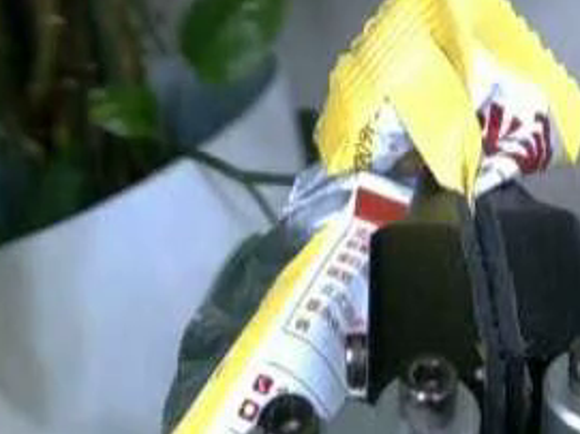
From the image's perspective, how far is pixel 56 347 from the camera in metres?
0.573

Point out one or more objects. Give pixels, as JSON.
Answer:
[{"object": "yellow wrapper", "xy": [426, 122]}]

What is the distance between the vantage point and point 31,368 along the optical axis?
58.3 cm

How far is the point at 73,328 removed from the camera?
1.850 feet

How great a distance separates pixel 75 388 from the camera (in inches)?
23.19

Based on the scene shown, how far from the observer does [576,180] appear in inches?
31.40

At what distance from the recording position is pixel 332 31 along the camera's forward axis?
3.037 feet

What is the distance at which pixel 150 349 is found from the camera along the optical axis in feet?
1.899

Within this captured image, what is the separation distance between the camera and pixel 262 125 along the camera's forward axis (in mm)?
570
